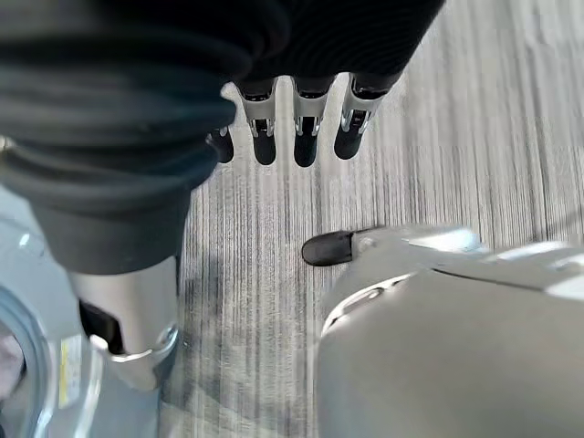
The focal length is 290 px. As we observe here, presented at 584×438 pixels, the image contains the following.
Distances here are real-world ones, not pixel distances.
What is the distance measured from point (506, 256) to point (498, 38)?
69.7 cm

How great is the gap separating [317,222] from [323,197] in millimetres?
51

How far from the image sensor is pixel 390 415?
0.275 ft

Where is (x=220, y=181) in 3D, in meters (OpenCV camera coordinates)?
(-0.119, -0.107, 0.596)

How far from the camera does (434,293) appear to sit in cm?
9.8

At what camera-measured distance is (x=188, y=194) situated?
0.06 meters

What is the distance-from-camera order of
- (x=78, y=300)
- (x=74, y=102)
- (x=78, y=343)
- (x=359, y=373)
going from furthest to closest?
(x=78, y=343) > (x=359, y=373) > (x=78, y=300) > (x=74, y=102)

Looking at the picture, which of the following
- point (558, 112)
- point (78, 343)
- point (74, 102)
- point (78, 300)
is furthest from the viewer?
point (558, 112)

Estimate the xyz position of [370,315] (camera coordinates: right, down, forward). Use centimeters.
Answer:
(3.8, 3.4, 11.7)

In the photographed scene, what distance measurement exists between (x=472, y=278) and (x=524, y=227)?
1.989 ft

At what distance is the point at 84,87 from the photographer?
0.04m

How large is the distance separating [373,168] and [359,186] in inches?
1.83

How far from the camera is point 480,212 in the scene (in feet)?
1.82

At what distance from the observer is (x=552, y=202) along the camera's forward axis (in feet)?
1.77

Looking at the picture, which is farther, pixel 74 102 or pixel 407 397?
pixel 407 397

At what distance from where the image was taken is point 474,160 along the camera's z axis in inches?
21.99

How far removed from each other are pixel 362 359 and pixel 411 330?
0.085ft

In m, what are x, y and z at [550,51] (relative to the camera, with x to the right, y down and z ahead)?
(0.533, -0.353, 0.546)

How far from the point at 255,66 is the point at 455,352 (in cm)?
9.8

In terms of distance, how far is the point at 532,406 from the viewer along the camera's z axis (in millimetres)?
64

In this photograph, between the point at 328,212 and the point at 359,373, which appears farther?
the point at 328,212

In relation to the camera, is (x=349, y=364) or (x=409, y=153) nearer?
(x=349, y=364)

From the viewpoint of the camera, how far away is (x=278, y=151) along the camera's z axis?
58.7 cm
